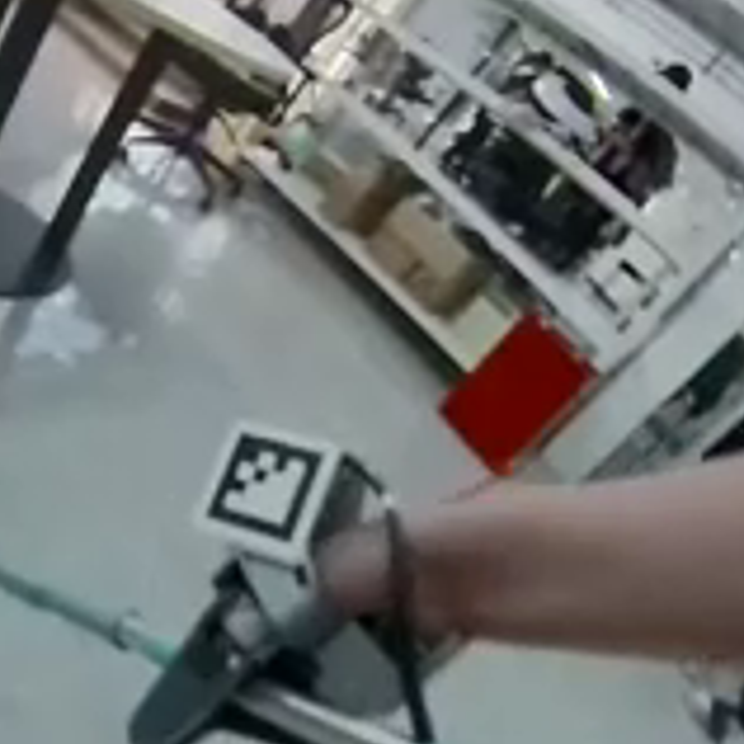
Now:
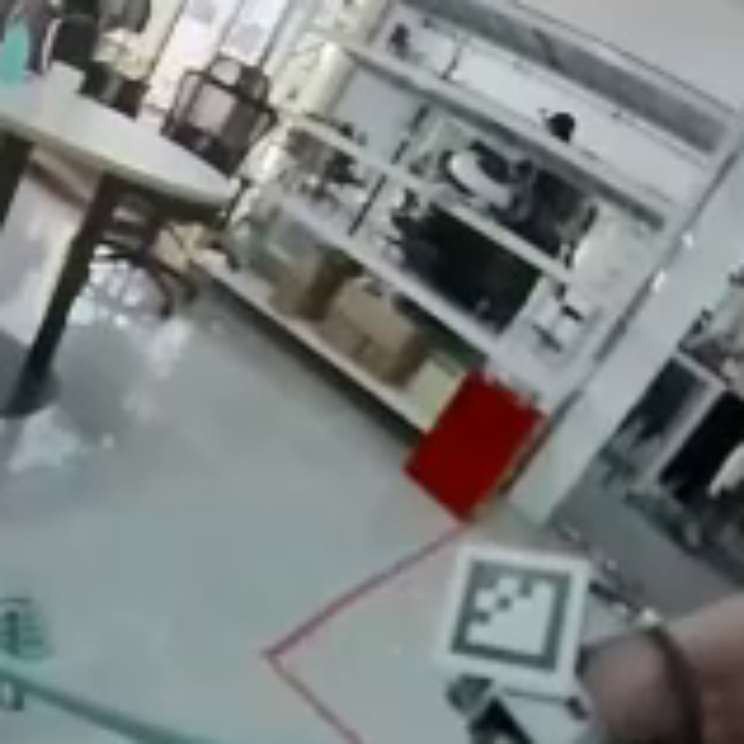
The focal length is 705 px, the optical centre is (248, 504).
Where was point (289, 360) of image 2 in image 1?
[333, 275]
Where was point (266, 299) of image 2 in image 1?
[315, 205]
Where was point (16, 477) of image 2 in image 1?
[17, 368]
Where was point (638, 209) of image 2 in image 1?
[732, 165]
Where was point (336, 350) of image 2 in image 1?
[384, 271]
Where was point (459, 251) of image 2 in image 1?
[529, 182]
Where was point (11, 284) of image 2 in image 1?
[48, 160]
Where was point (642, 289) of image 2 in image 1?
[721, 255]
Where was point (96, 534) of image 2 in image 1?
[89, 438]
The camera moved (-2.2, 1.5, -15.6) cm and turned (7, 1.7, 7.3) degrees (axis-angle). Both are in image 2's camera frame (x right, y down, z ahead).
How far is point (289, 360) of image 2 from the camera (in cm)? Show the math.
Same point in image 1: (333, 275)
Lens distortion: small
Without the rotation = (333, 275) rotated by (-7, -1.7, -7.3) degrees = (286, 360)
Disparity in x = 286 − 289 = -3 px, too small to triangulate
Depth ≈ 298.1 cm
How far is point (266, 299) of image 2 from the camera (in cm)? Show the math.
Same point in image 1: (315, 205)
Lens distortion: too large to triangulate
Depth ≈ 307.9 cm
